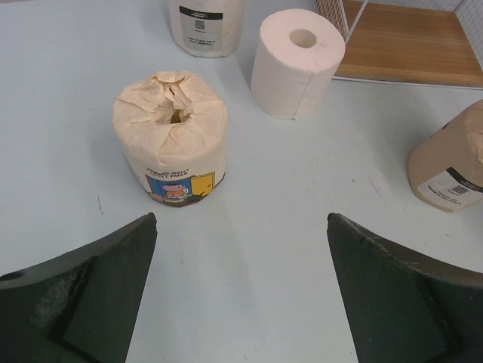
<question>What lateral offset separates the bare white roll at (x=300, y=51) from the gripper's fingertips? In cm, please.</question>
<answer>7.3 cm to the right.</answer>
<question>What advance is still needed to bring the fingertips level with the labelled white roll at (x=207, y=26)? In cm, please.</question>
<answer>35.7 cm.</answer>
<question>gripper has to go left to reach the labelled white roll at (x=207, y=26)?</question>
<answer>Yep.</answer>
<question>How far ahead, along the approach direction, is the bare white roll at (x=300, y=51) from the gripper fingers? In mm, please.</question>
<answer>276 mm.</answer>
